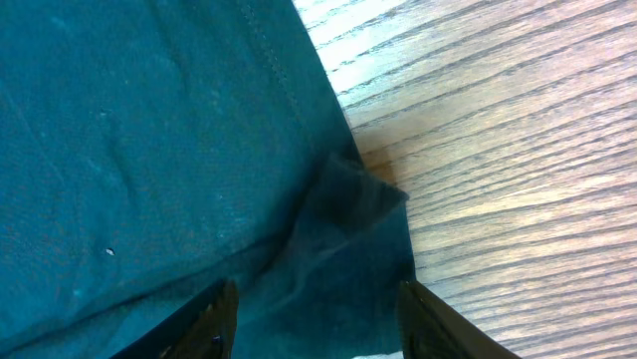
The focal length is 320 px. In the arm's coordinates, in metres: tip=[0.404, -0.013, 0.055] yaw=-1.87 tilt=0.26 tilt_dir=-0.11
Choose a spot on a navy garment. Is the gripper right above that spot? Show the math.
Navy garment: pixel (173, 126)
Spot straight below the gripper: (322, 230)
Offset right in the picture ≈ -0.071 m
Offset up in the picture ≈ 0.048 m
Picture right, in the arm's axes = (cos(yaw), sin(yaw)) = (cos(-1.87), sin(-1.87)) = (-0.295, -0.956)
Picture up, in the arm's axes = (-sin(yaw), cos(yaw)) = (0.956, -0.295)
Move = offset right × picture right + offset up × picture up = -0.071 × (-0.295, -0.956) + 0.048 × (0.956, -0.295) = (0.067, 0.054) m
Goal = tip + move = (0.404, -0.013) + (0.067, 0.054) = (0.471, 0.041) m
Distance to move = √(0.067² + 0.054²) = 0.086 m
Lined up (within 0.02 m)? 0.086 ≥ 0.02, so no
